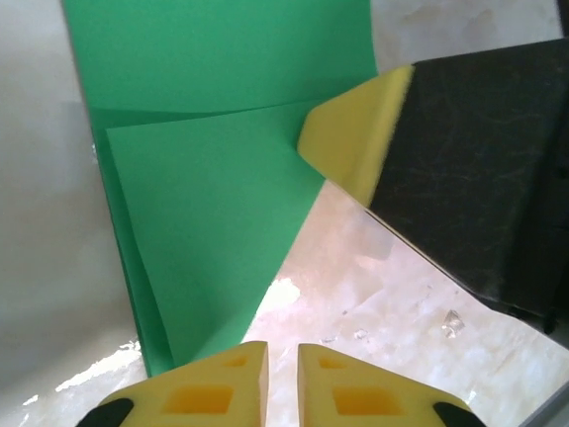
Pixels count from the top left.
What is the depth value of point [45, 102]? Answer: Roughly 8.8 centimetres
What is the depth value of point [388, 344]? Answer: Roughly 16.6 centimetres
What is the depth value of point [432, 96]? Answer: Roughly 8.2 centimetres
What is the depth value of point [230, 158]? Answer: Roughly 11.4 centimetres
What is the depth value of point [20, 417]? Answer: Roughly 9.5 centimetres
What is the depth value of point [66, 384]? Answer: Roughly 9.9 centimetres
